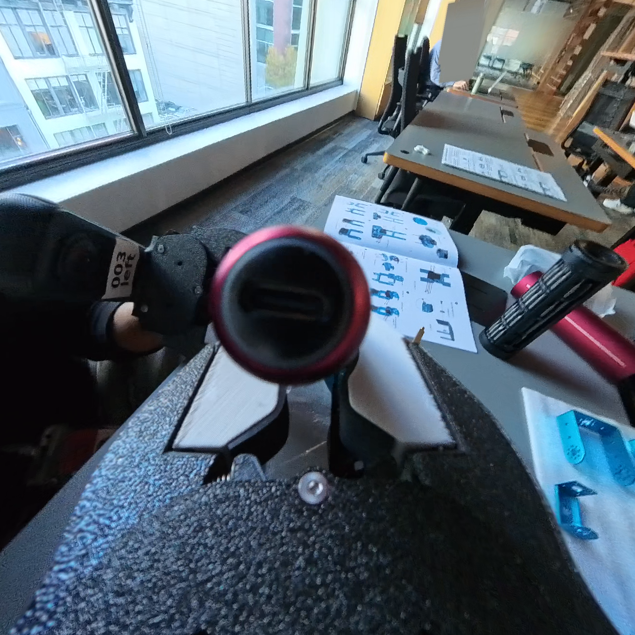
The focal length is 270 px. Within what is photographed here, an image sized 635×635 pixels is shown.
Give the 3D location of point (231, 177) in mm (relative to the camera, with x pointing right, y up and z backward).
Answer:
(-738, 1195, -2273)

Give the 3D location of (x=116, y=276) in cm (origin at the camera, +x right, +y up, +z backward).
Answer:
(-12.6, 2.6, -16.7)

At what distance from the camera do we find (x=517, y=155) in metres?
1.191

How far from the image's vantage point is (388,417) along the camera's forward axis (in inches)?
2.72

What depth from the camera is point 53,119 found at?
1.337 metres

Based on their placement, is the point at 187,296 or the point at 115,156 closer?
the point at 187,296

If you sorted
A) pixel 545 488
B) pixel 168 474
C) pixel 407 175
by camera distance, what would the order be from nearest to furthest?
pixel 168 474, pixel 545 488, pixel 407 175

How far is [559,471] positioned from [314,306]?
1.390ft

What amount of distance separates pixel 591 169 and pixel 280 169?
3.272m

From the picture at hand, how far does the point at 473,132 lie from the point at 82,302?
174.4 cm

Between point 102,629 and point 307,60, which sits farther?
point 307,60

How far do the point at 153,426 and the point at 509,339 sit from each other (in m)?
0.459

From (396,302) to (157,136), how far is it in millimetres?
2069

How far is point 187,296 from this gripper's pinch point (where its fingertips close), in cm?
9.3

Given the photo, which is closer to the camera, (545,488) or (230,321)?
(230,321)

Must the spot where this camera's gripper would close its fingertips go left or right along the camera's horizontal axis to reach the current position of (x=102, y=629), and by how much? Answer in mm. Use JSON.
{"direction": "left", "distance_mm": 29}

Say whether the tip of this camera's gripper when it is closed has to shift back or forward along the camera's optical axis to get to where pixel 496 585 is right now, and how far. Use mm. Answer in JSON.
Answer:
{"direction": "back", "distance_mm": 112}

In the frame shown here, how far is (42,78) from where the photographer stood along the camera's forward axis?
4.089ft

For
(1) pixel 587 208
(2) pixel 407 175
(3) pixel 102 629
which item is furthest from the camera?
(2) pixel 407 175

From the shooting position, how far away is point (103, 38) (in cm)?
133.8

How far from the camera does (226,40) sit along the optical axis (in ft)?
6.472

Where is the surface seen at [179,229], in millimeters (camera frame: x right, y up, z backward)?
(-891, 570, -1723)

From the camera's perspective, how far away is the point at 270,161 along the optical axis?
2.607 metres

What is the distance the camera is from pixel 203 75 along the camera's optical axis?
6.324 feet

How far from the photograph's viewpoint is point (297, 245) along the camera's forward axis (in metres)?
0.049

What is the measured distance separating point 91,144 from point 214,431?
2.076 metres

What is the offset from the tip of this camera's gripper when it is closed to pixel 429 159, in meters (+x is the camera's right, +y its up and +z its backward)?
(0.411, 0.564, -0.823)
